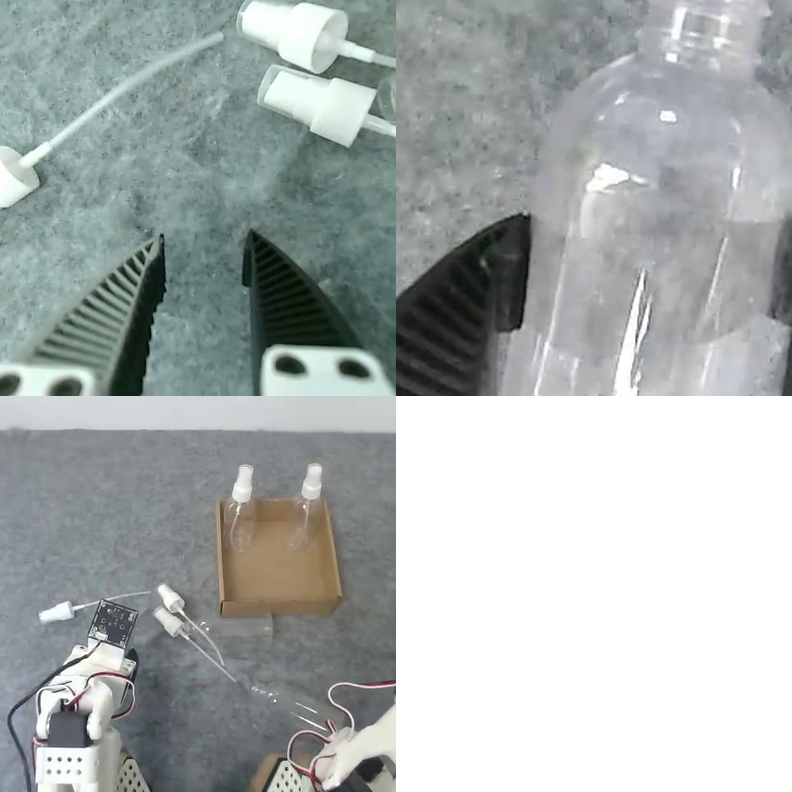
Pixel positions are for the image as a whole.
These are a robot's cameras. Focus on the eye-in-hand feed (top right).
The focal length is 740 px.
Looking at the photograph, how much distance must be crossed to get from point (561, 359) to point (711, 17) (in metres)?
0.077

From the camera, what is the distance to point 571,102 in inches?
6.10

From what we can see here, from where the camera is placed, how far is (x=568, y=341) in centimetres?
15.5

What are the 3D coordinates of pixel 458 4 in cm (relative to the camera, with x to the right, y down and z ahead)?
(-2.7, -3.9, 14.8)

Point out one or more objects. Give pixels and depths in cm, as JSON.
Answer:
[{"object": "uncapped bottle", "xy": [673, 121], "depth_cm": 14.7}]

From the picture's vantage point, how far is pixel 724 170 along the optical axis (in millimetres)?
151

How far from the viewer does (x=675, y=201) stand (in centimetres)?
15.0

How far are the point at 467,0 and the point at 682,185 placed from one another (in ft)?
0.188

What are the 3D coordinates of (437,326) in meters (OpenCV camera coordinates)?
(-0.021, 0.017, 0.103)

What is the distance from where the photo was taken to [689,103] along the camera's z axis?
0.147 metres

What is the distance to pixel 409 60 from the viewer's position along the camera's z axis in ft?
0.493

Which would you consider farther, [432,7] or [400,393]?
[432,7]

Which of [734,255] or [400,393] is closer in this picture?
[400,393]

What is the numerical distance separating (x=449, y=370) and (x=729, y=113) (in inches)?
3.12

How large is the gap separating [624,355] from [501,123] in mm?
55

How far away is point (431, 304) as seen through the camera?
10.6 centimetres

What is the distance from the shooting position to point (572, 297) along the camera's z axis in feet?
0.502
